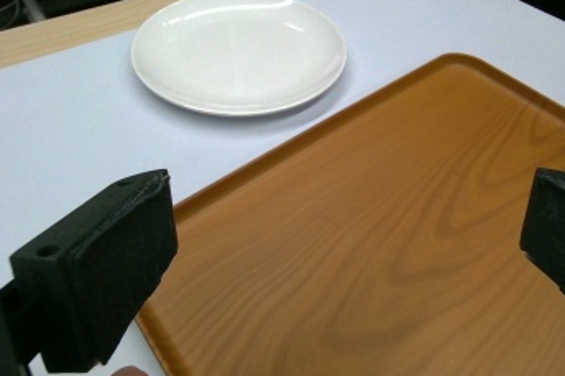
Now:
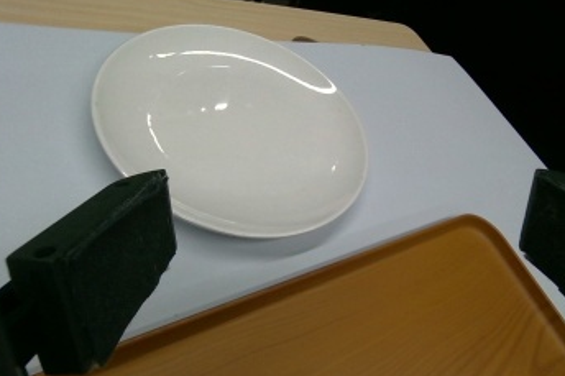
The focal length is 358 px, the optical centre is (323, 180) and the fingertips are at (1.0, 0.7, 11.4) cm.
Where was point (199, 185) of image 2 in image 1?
[225, 96]
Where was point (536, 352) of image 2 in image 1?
[532, 130]
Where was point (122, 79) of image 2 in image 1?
[149, 45]
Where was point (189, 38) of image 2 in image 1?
[187, 6]
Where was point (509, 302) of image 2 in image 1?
[501, 105]
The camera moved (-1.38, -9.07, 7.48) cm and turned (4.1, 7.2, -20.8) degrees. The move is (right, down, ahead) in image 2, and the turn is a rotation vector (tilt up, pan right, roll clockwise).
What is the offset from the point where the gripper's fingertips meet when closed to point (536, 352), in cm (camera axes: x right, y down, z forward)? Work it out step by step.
Match in image 1: (532, 130)
Lens distortion: small
Corrected for the turn = (532, 130) rotated by (-4.1, -7.2, 20.8) degrees = (476, 222)
Disparity in y = 222 - 352 = -130 px
Pixels from centre = 222 - 180 = 42 px
Depth = (focal length × move down - pixels from centre × move ahead) / disparity = (358 × (-9.07) - 42 × 7.48) / (-130) = (-3247.06 - 314.16) / (-130) = -3561.22 / (-130) = 27.4 cm
Right of the camera ≈ 16.5 cm
Down from the camera ≈ 13.3 cm
Offset = (right, down, depth) - fingertips = (16.5, 13.3, 27.4) - (1.0, 0.7, 11.4) = (15.5, 12.6, 16.0) cm
Would the fingertips close on that exact spot? no
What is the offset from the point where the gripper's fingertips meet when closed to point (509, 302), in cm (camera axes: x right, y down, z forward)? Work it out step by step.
Match in image 1: (501, 105)
Lens distortion: small
Corrected for the turn = (501, 105) rotated by (-4.1, -7.2, 20.8) degrees = (457, 190)
Disparity in y = 190 - 302 = -112 px
Pixels from centre = 190 - 180 = 10 px
Depth = (focal length × move down - pixels from centre × move ahead) / disparity = (358 × (-9.07) - 10 × 7.48) / (-112) = (-3247.06 - 74.8) / (-112) = -3321.86 / (-112) = 29.7 cm
Right of the camera ≈ 15.6 cm
Down from the camera ≈ 10.2 cm
Offset = (right, down, depth) - fingertips = (15.6, 10.2, 29.7) - (1.0, 0.7, 11.4) = (14.6, 9.5, 18.3) cm
Would the fingertips close on that exact spot? no
